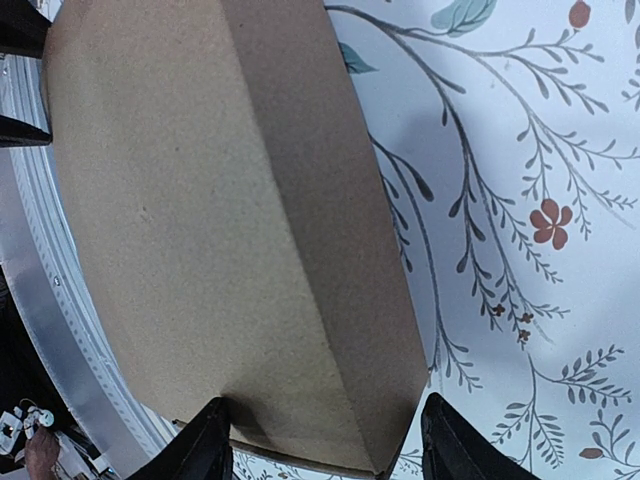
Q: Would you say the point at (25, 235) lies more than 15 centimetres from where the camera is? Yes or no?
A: Yes.
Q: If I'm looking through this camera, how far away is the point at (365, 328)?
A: The point at (365, 328) sits about 7.5 centimetres away.
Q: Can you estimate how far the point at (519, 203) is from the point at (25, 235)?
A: 48.2 centimetres
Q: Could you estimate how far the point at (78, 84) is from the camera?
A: Its depth is about 8.6 centimetres.
